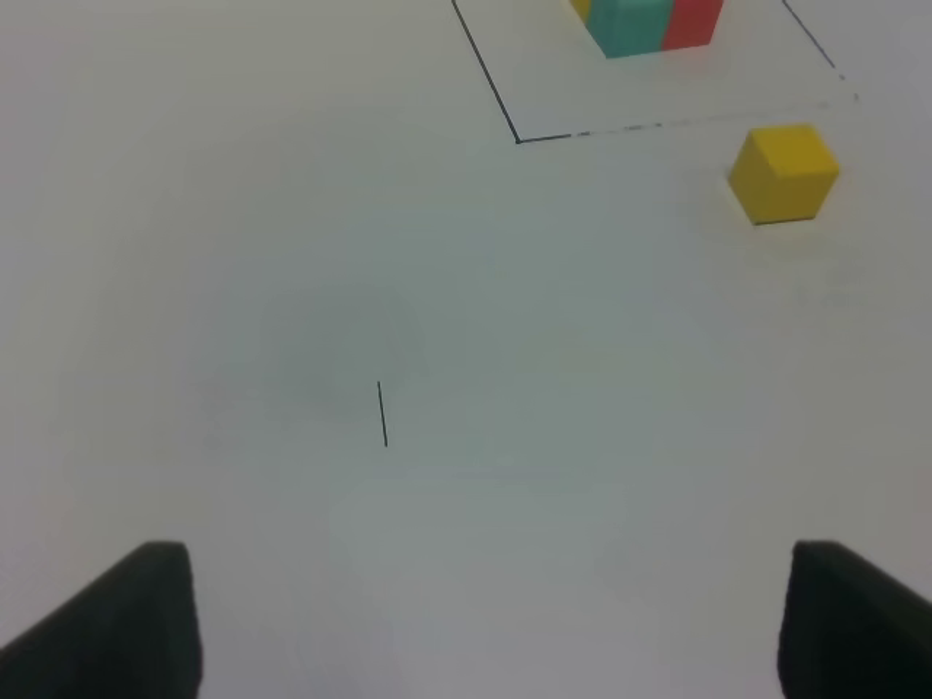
* **lateral correction for the yellow cube at x=784, y=174:** right
* **forward gap from the jaw tips along the gripper's axis to the yellow cube at x=784, y=174:** 378 millimetres
